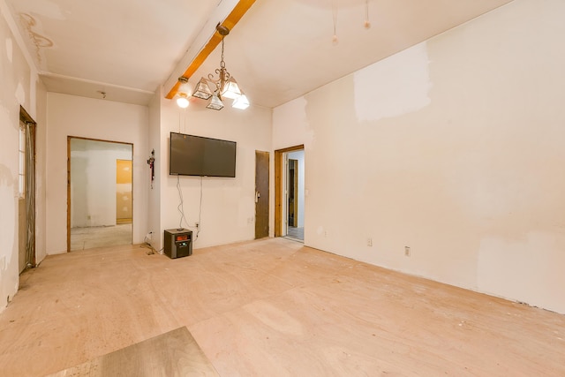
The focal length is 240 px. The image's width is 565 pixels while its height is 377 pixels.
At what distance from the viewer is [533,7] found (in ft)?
7.44

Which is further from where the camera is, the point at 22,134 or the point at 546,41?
the point at 22,134

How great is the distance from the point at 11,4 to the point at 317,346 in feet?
13.4

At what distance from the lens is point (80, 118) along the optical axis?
171 inches

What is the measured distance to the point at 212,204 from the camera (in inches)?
182

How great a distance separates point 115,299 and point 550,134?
14.7 feet

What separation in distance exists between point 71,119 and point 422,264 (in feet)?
20.0

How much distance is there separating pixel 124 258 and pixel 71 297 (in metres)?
1.42

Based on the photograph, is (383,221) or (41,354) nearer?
(41,354)

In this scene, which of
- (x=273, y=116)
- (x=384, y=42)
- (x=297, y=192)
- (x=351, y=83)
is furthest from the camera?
(x=297, y=192)

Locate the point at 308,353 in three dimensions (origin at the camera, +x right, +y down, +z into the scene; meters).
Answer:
(0.18, 1.14, 1.64)

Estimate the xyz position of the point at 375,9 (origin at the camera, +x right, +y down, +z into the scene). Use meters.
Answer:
(0.95, -1.82, 2.42)

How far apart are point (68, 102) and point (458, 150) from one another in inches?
242

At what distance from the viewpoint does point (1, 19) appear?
2.12 meters

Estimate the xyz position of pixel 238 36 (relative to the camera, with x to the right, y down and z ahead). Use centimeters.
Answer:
(-52, -180, 281)

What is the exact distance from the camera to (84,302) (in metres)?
2.34

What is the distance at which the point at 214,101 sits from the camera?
11.1ft

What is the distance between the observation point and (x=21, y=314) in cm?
209

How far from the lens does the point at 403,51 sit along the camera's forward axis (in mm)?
3164

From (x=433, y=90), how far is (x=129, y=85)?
4607 mm

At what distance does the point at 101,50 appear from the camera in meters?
3.05

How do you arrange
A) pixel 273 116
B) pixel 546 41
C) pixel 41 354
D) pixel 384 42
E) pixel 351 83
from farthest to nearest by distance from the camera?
pixel 273 116 > pixel 351 83 > pixel 384 42 > pixel 546 41 > pixel 41 354
